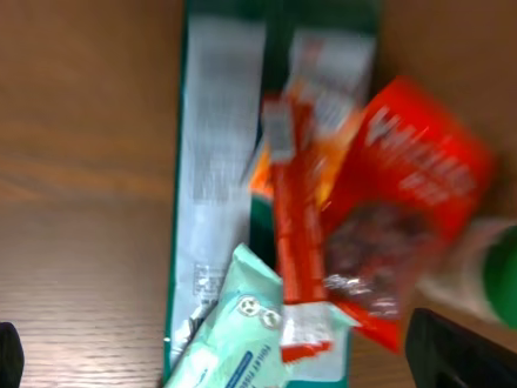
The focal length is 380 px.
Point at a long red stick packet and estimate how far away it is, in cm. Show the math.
Position in the image: (287, 115)
Opposite edges: (287, 98), (308, 356)
Size in the image = √((308 − 287)² + (356 − 98)²) = 259 px
True size ≈ 15.3 cm
Distance from the camera = focal length × true size / size in the image = 380 × 15.3 / 259 = 22.4 cm
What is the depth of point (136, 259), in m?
0.266
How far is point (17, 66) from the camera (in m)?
0.247
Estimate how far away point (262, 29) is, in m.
0.258
